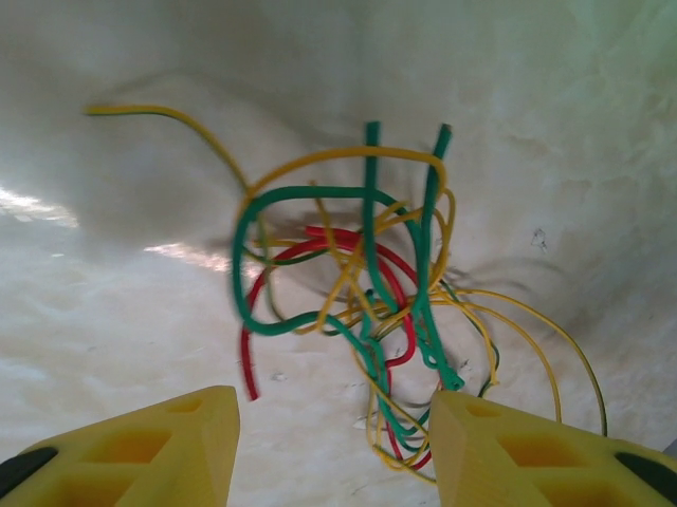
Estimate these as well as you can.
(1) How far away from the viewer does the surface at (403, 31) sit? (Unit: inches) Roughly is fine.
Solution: 4
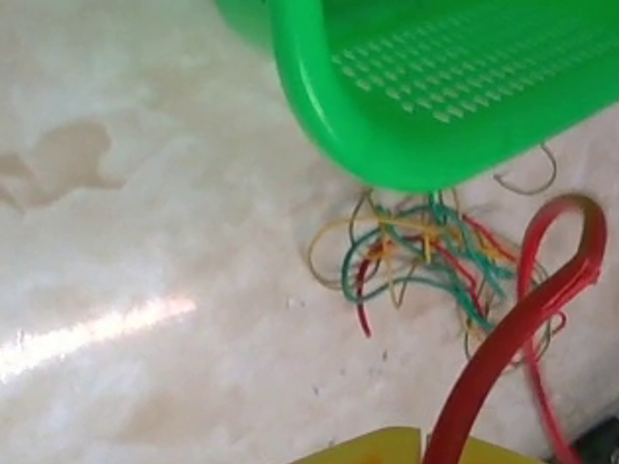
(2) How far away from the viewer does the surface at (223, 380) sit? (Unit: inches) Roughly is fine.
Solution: 14
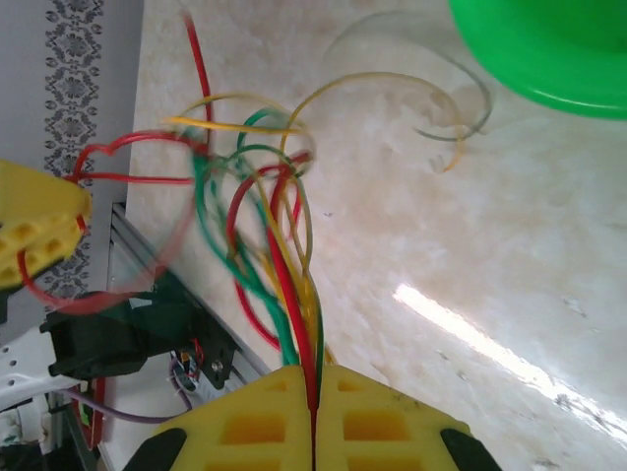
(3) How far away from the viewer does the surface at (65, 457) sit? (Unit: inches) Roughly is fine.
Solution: 46
